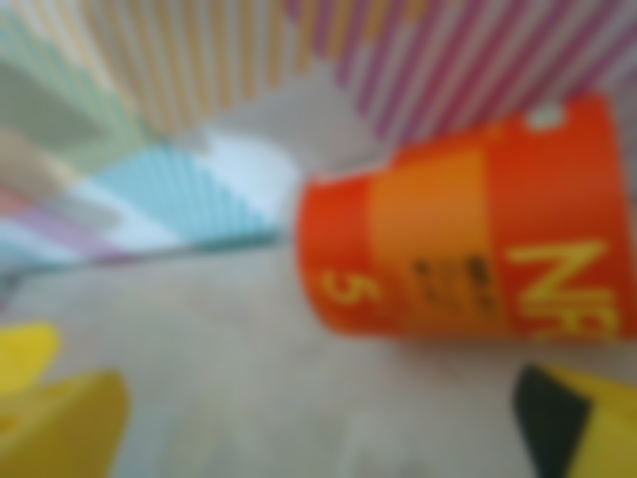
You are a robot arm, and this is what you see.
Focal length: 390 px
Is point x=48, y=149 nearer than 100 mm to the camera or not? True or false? False
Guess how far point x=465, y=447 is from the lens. Around 112 mm.
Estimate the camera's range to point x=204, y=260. It's 251 mm away.
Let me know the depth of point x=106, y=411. Estimated at 85 mm.
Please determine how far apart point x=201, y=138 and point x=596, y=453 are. Best guess: 159 mm.
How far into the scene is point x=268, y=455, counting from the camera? It's 151 mm away.
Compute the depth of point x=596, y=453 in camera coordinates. Point x=596, y=453 sits about 68 mm away.
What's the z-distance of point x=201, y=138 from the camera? It's about 165 mm away.
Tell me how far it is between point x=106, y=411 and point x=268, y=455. Just about 85 mm.
